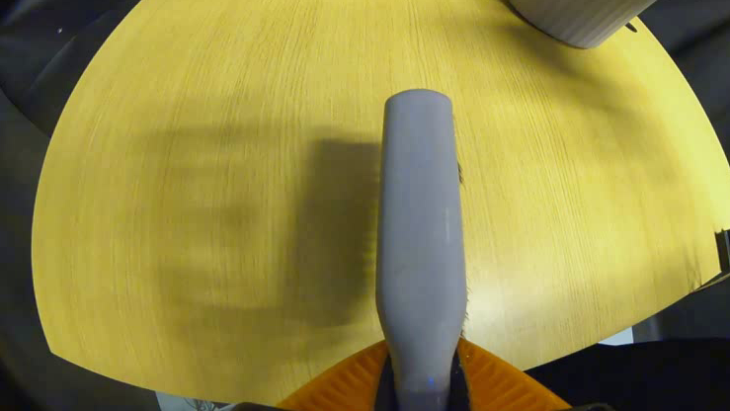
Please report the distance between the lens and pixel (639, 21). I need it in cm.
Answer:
It's about 40.1 cm away.
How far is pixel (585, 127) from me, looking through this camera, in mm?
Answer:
Approximately 274 mm.
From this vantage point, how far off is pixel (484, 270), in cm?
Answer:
22.3 cm from the camera.
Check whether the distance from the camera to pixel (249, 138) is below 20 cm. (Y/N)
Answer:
N
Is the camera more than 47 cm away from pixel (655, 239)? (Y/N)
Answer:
N
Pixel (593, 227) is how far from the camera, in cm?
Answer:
Estimated at 23.9 cm.
